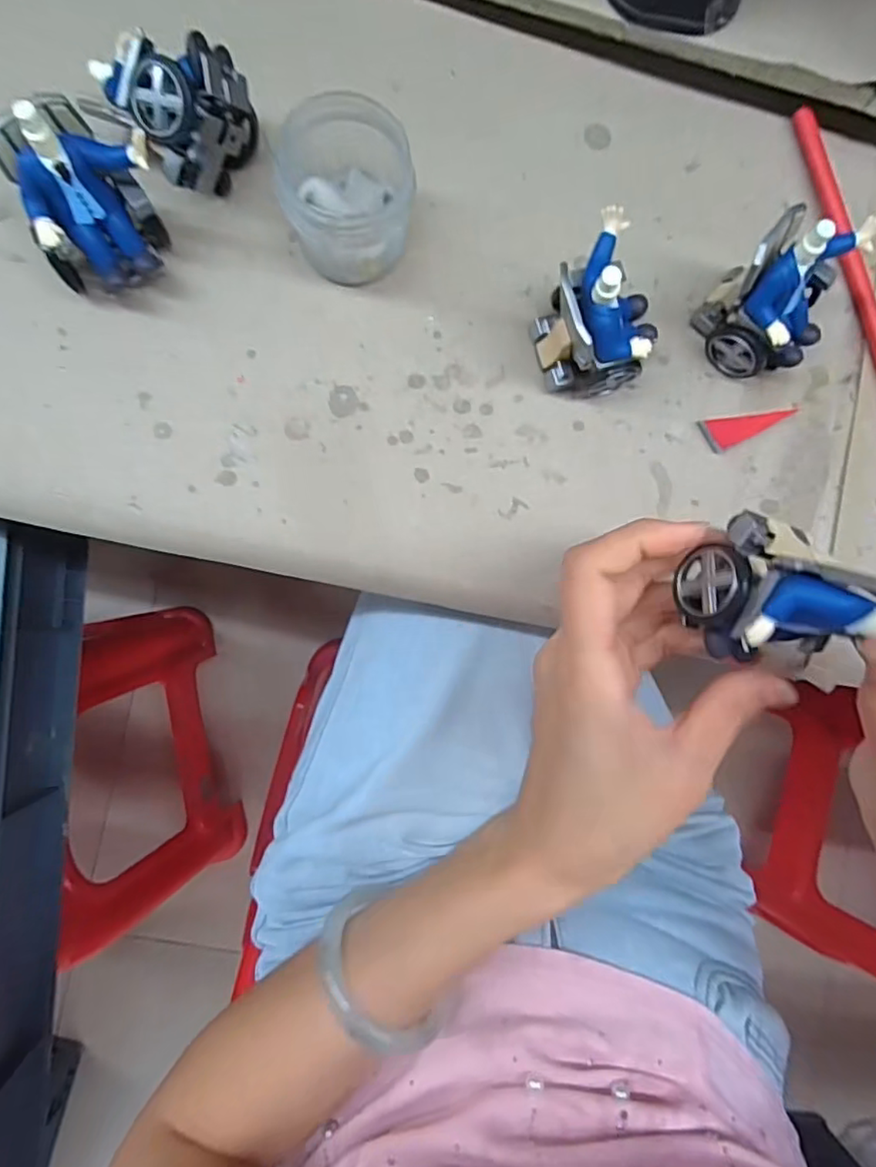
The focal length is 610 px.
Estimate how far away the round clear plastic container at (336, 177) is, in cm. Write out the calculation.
Edges: (345, 92), (345, 286)
True size ≈ 8.1 cm
Size in pixels = 286 - 92 = 194 px
Depth = focal length · true size / size in pixels = 610 · 8.1 / 194 = 25.5 cm
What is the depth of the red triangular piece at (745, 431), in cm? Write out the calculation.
Edges: (697, 426), (796, 412)
True size ≈ 4.7 cm
Size in pixels = √((796 - 697)² + (426 - 412)²) = 100 px
Depth = focal length · true size / size in pixels = 610 · 4.7 / 100 = 28.7 cm
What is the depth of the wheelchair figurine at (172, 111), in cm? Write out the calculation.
Edges: (86, 64), (231, 185)
True size ≈ 7.8 cm
Size in pixels = √((231 - 86)² + (185 - 64)²) = 189 px
Depth = focal length · true size / size in pixels = 610 · 7.8 / 189 = 25.2 cm
